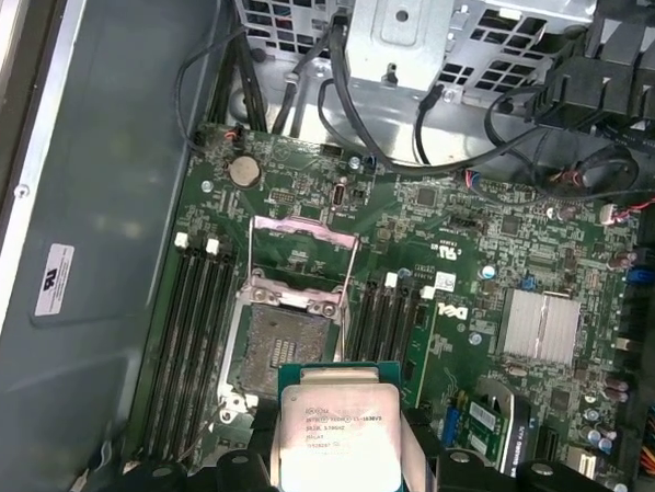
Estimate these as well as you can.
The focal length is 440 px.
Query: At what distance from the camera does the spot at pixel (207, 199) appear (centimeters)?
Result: I'd estimate 29.2 cm.
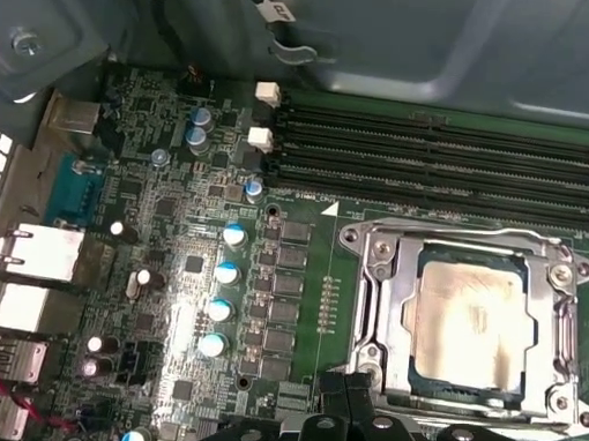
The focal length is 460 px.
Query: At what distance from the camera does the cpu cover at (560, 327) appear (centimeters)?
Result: I'd estimate 16.6 cm.
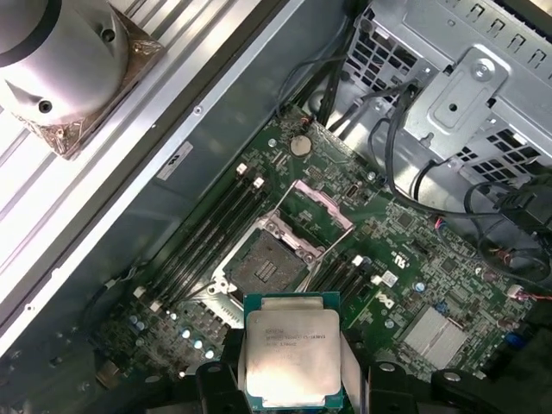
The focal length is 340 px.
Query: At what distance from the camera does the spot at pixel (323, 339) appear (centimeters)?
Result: I'd estimate 15.5 cm.
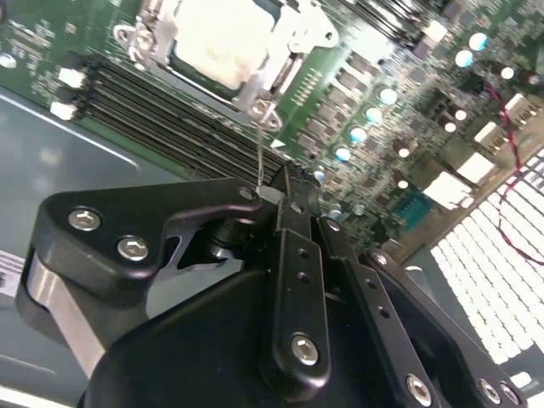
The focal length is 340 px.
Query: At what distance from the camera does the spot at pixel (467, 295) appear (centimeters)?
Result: I'd estimate 16.8 cm.
